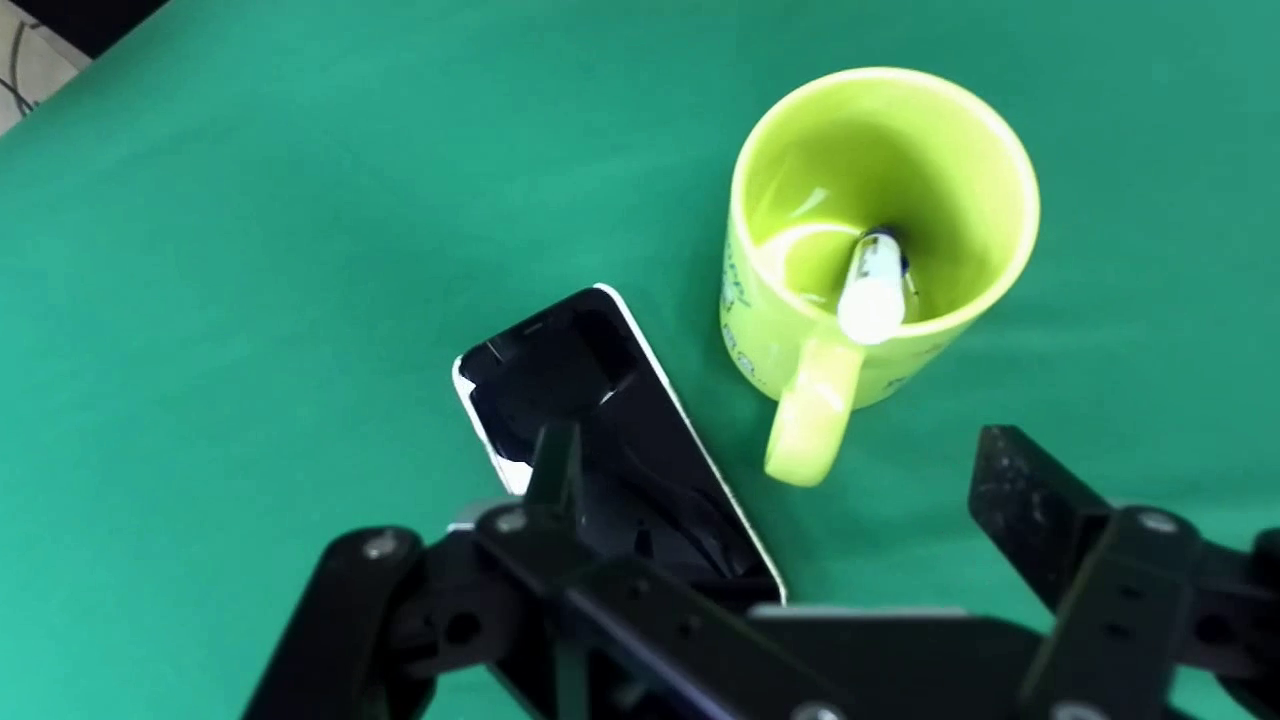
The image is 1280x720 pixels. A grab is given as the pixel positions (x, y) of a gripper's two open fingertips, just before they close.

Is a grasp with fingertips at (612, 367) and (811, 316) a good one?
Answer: No

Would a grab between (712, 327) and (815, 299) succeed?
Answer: No

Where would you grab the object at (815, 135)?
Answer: [[703, 297], [987, 363]]

